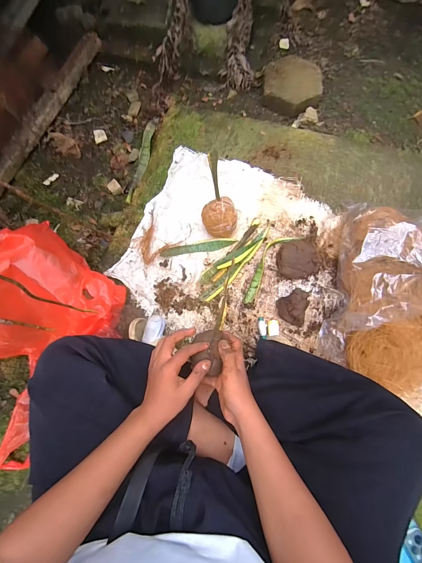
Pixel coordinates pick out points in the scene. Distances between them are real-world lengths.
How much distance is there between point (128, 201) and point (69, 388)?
552 millimetres

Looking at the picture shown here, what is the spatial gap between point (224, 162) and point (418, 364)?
2.414 ft

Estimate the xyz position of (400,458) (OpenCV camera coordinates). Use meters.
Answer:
(0.271, 0.254, 0.393)

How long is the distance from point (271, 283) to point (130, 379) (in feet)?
1.395

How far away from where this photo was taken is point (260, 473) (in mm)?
380

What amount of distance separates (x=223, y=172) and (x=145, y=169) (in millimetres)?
244

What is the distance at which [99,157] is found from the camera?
0.915 m

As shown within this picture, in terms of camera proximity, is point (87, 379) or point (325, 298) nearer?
point (87, 379)

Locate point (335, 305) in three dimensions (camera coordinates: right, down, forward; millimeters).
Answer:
(322, 62, 708)

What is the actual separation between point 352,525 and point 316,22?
5.166 feet

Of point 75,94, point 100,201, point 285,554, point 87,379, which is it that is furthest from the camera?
point 75,94

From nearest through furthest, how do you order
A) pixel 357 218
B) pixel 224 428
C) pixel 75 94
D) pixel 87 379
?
1. pixel 87 379
2. pixel 224 428
3. pixel 357 218
4. pixel 75 94

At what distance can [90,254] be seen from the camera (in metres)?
0.778

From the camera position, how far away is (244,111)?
96.7cm

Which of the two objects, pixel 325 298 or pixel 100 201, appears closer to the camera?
pixel 325 298

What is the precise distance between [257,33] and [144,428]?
138.5cm

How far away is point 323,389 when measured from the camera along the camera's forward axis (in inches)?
19.22

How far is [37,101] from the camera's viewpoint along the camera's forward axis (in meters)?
0.933

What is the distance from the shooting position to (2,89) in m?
0.834

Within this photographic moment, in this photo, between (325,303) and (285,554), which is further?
(325,303)

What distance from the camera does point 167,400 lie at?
16.50 inches

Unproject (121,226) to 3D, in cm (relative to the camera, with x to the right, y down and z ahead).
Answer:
(-25.8, -15.9, 79.0)

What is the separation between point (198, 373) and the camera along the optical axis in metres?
0.436
